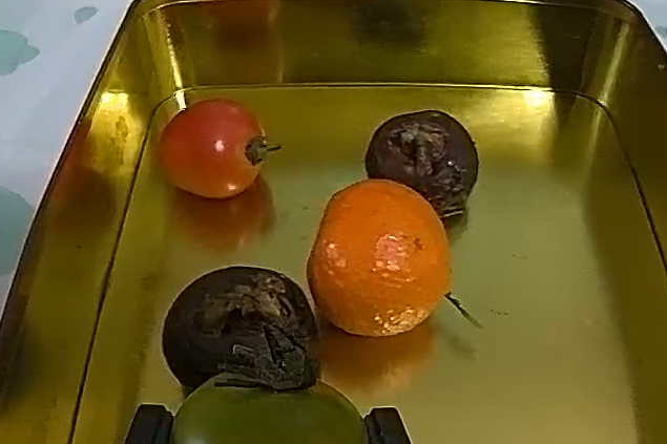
Query: If y increases upward from the bottom of the image, is the y of the bright orange mandarin at 379,268 minus the y of the small brown fruit at 426,149 positive or negative?
Result: Negative.
Query: For someone standing across from the camera and looking straight back at it, is the bright orange mandarin at 379,268 to the right or left of the small red tomato at 216,145?
Result: Left.
Query: Which sideways nudge to the bright orange mandarin at 379,268 is the risky one with the small red tomato at 216,145 nearby, left or right from the camera's view?
Result: Left.
